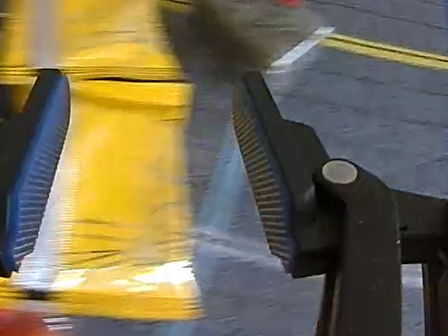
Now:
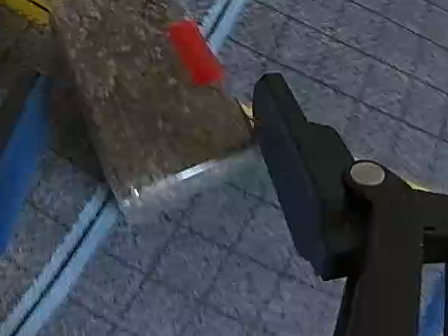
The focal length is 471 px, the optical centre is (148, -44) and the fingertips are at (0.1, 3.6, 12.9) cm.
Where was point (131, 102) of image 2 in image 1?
[260, 22]
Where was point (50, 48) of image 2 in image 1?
[189, 21]
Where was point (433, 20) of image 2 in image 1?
out of view
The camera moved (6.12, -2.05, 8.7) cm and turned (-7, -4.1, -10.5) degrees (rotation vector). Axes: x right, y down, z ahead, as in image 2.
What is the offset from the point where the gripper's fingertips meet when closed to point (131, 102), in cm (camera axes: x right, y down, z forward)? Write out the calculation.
In image 1: (260, 22)
Lens distortion: small
Without the rotation = (260, 22) rotated by (7, 4.1, 10.5) degrees = (286, -13)
Shift in x = 286 - 131 = 155 px
Pixels from centre = 286 - 148 = 138 px
Depth = (focal length * move right - pixels from centre * move ahead) / shift = (471 * 6.12 - 138 * 8.7) / 155 = (2882.52 - 1200.6) / 155 = 1681.92 / 155 = 10.9 cm
Right of the camera ~ -0.4 cm
Down from the camera ~ 3.5 cm
Offset = (right, down, depth) - fingertips = (-0.4, 3.5, 10.9) - (0.1, 3.6, 12.9) = (-0.5, -0.1, -2.0) cm
If I closed now, would that point be between the fingertips? yes
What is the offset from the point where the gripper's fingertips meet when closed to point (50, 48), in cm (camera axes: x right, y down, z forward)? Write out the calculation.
In image 1: (189, 21)
Lens distortion: small
Without the rotation = (189, 21) rotated by (7, 4.1, 10.5) degrees = (215, -27)
Shift in x = 215 - 50 = 165 px
Pixels from centre = 215 - 148 = 67 px
Depth = (focal length * move right - pixels from centre * move ahead) / shift = (471 * 6.12 - 67 * 8.7) / 165 = (2882.52 - 582.9) / 165 = 2299.62 / 165 = 13.9 cm
Right of the camera = (x - centre x) * depth / focal length = (50 - 148) * 13.9 / 471 = -2.9 cm
Down from the camera = (y - centre y) * depth / focal length = (48 - (-44)) * 13.9 / 471 = 2.7 cm
Offset = (right, down, depth) - fingertips = (-2.9, 2.7, 13.9) - (0.1, 3.6, 12.9) = (-3.0, -0.9, 1.0) cm
If I closed now, would that point be between the fingertips? maybe
